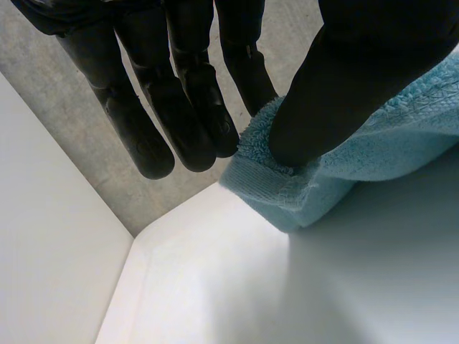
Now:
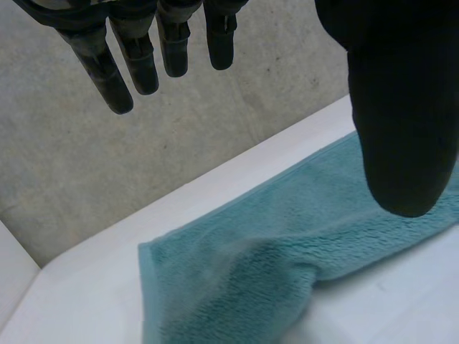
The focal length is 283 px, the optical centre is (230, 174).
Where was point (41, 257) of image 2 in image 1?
[133, 227]
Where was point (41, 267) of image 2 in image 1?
[134, 237]
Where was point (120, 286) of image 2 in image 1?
[224, 247]
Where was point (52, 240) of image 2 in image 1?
[141, 211]
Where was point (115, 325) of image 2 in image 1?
[233, 283]
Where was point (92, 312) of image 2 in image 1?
[201, 272]
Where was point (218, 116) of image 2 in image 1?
hidden
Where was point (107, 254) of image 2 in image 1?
[198, 220]
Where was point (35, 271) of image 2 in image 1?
[130, 240]
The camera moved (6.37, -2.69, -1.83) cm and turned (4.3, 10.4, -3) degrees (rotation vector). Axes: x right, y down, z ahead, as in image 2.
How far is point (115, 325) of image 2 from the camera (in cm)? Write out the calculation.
Match in image 1: (233, 283)
Lens distortion: small
Without the rotation = (233, 283) rotated by (-4.3, -10.4, 3) degrees = (174, 309)
Disparity in x = 174 - 115 = 59 px
Pixels from centre = 174 - 230 = -56 px
Depth = (focal length × move right - pixels from centre × move ahead) / disparity = (283 × 6.37 - (-56) × (-1.83)) / 59 = (1802.71 - 102.48) / 59 = 1700.23 / 59 = 28.8 cm
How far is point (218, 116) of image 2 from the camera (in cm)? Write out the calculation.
Match in image 1: hidden, so can't triangulate
Depth by eye ≈ 67.0 cm
